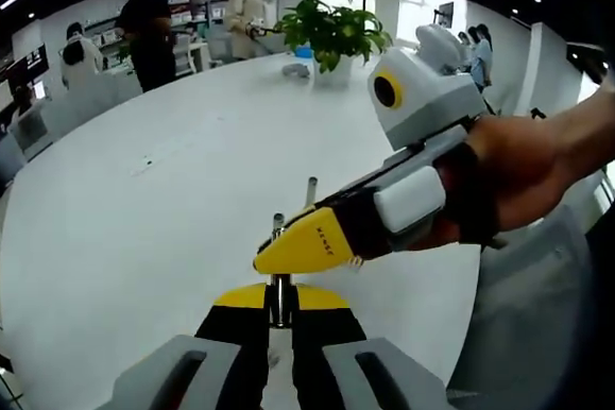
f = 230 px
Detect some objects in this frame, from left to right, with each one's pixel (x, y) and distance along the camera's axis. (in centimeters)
1. green potted plant: [123, 50]; 219.2 cm
2. gray chair: [184, 63]; 241.2 cm
3. gray chair: [218, 38]; 184.5 cm
4. gray chair: [272, 44]; 130.2 cm

